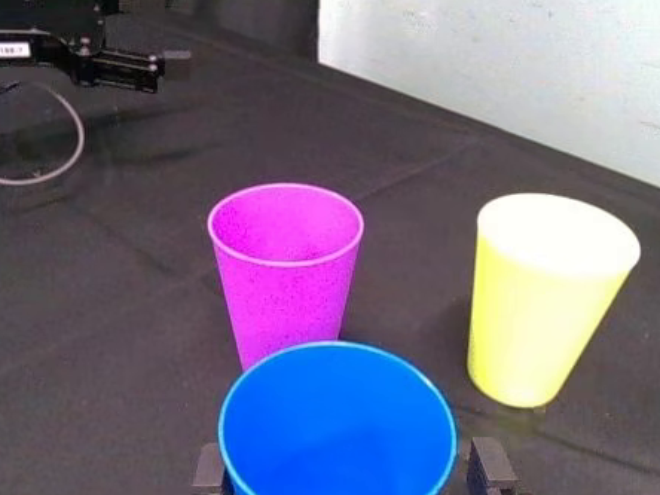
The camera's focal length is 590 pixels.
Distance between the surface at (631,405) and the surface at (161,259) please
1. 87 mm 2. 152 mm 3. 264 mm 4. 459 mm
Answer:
3
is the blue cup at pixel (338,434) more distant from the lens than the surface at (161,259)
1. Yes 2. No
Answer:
2
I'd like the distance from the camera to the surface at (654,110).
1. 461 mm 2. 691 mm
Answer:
2
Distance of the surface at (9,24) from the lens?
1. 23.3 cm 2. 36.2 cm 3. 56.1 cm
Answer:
2
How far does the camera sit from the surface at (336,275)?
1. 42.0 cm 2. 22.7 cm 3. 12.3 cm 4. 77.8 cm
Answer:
2
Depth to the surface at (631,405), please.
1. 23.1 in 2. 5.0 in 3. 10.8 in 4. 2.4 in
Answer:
3
